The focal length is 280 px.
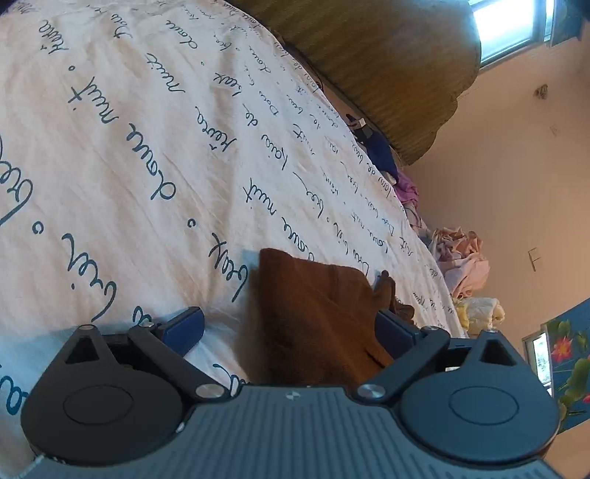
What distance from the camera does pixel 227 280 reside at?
0.159 metres

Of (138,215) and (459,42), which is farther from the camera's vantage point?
(459,42)

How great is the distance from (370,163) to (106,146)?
1.427 ft

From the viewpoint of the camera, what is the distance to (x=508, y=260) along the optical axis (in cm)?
162.5

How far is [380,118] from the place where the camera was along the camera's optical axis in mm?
1326

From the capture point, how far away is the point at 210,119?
0.612 ft

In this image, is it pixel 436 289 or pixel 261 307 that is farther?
pixel 436 289

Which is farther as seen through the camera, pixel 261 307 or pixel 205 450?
pixel 261 307

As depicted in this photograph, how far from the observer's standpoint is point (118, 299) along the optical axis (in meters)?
0.101

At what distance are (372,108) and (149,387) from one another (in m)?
1.459

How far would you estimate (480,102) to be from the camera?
1409mm

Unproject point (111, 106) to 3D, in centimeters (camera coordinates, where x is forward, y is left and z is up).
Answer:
(11.7, 10.2, 8.2)

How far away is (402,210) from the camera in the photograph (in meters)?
0.506

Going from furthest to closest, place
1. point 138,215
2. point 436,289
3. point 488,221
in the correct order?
point 488,221 → point 436,289 → point 138,215

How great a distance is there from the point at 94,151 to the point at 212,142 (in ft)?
0.297

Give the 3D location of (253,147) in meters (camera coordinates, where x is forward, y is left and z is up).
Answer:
(0.223, 0.031, 0.087)

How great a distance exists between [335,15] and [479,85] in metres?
1.268

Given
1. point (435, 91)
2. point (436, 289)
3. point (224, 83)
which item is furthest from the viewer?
point (435, 91)

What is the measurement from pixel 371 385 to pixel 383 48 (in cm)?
118.5

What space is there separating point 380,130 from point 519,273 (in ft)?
4.960

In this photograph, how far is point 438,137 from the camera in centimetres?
181.3

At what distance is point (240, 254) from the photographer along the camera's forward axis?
0.576 ft

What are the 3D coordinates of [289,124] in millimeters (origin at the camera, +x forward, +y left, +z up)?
(295, 0, 145)
